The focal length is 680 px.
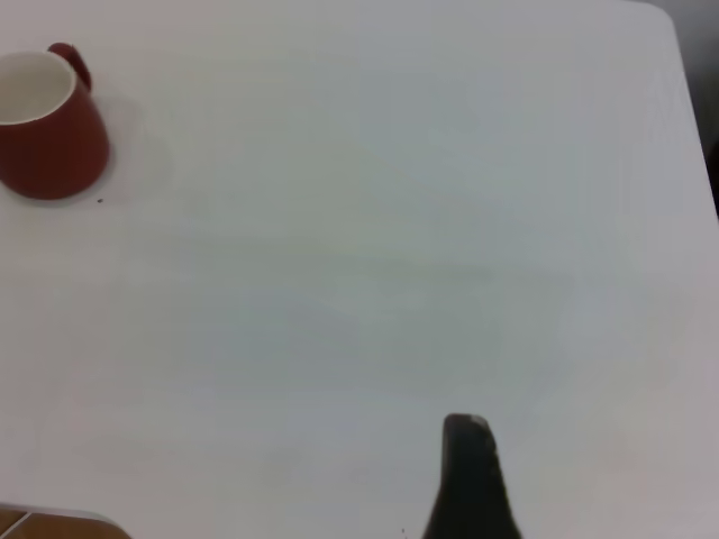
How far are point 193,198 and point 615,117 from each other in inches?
15.12

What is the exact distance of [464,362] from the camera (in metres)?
0.504

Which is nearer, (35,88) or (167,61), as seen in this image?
(35,88)

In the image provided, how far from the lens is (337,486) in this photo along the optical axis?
456 mm

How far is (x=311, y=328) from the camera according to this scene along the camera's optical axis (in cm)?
51.3

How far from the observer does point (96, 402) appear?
480 mm

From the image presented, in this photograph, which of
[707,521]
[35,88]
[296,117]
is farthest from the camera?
[296,117]

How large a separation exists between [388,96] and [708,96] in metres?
0.479

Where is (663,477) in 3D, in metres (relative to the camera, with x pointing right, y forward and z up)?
(0.210, 0.466, -0.137)

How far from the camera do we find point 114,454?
463 mm

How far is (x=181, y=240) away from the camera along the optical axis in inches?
21.57

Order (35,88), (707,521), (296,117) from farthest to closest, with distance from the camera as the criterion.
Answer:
(296,117) > (35,88) > (707,521)

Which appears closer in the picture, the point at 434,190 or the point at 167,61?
the point at 434,190

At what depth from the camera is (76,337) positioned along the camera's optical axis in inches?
19.85

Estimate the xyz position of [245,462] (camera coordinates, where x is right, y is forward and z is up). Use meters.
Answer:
(-0.073, 0.463, -0.126)

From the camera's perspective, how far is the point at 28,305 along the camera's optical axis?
20.29 inches

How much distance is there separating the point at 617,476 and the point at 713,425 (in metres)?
0.084

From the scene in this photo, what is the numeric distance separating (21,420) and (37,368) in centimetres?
3.8

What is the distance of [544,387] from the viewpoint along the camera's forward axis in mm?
496

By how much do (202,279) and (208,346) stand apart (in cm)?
5.8

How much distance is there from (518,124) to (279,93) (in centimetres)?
22.0

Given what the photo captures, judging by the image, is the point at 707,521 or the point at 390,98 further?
the point at 390,98

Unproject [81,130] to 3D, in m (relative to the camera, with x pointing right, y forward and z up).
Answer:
(-0.206, 0.522, 0.110)
